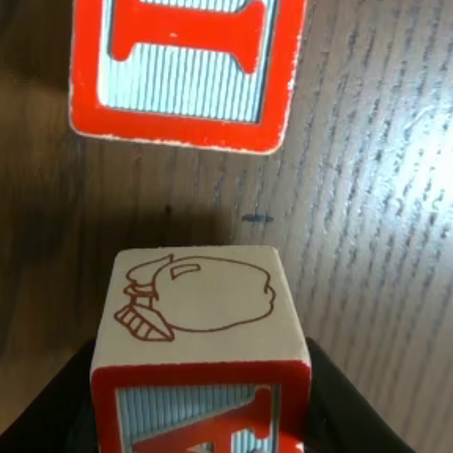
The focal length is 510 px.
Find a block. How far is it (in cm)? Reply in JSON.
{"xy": [202, 370], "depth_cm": 6.9}
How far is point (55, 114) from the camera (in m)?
0.10
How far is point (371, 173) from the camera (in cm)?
10.6
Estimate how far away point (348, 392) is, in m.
0.07
